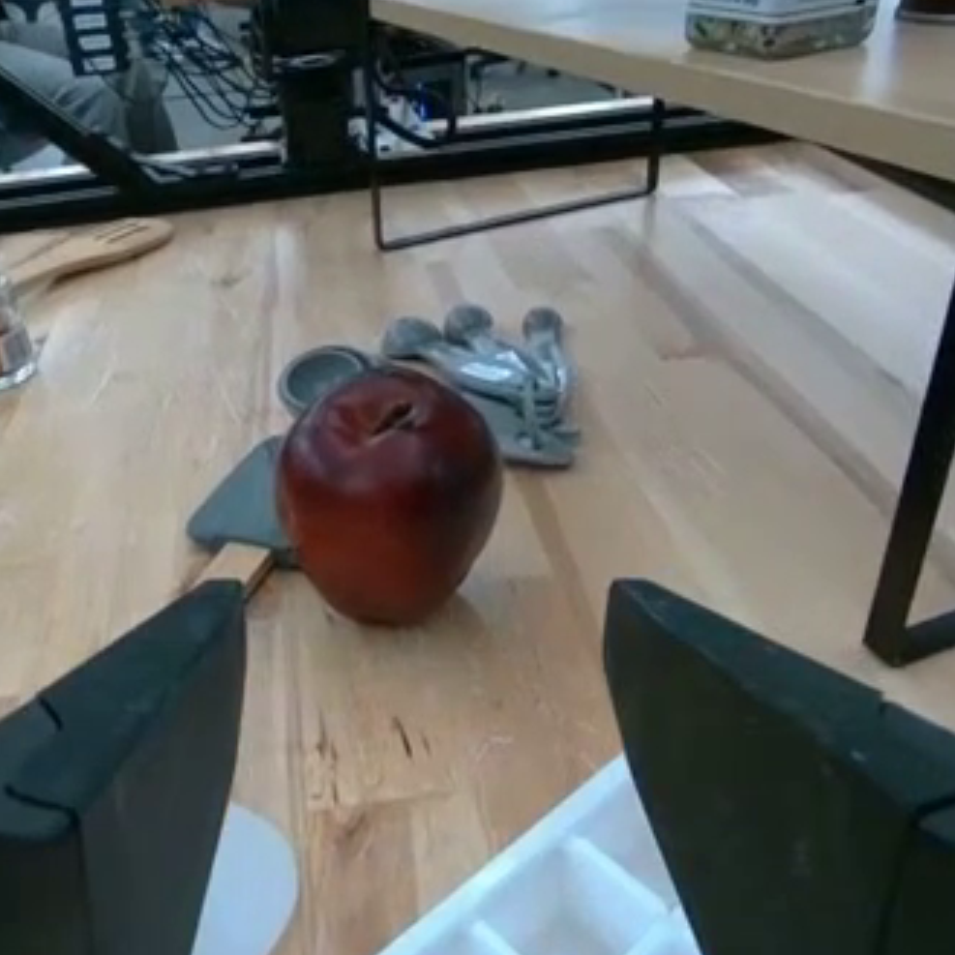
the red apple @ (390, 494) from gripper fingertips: 15.0 cm
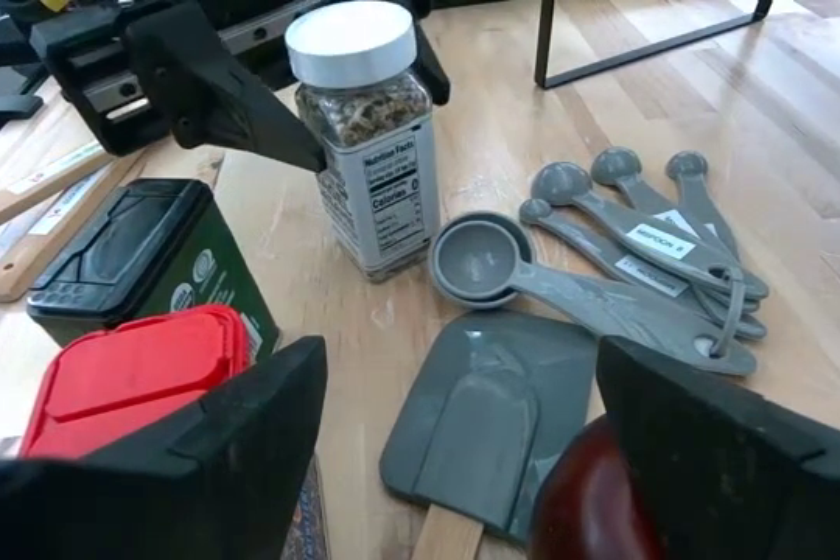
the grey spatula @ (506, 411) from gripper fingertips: 7.7 cm
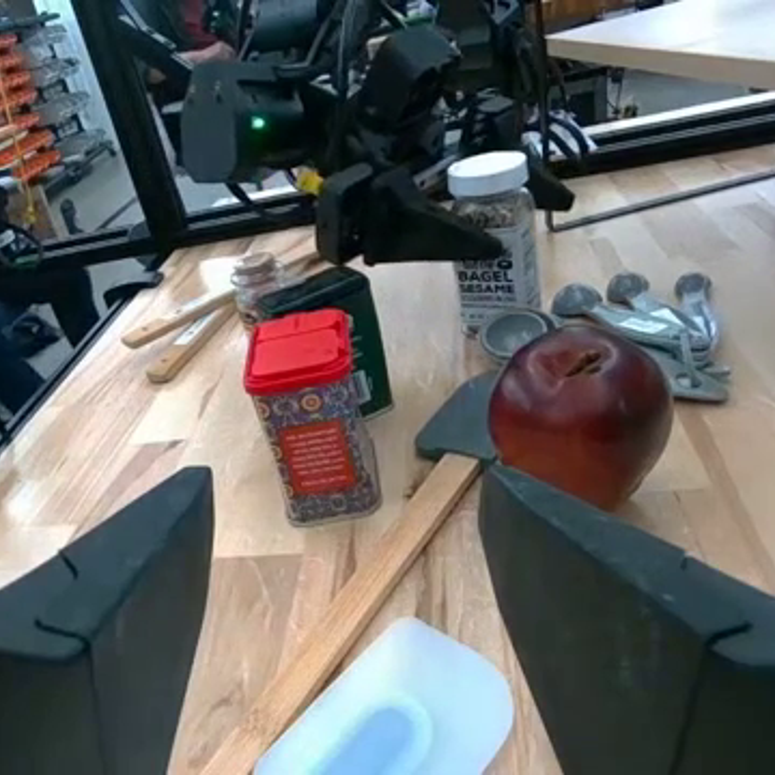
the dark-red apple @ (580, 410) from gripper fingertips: 17.2 cm
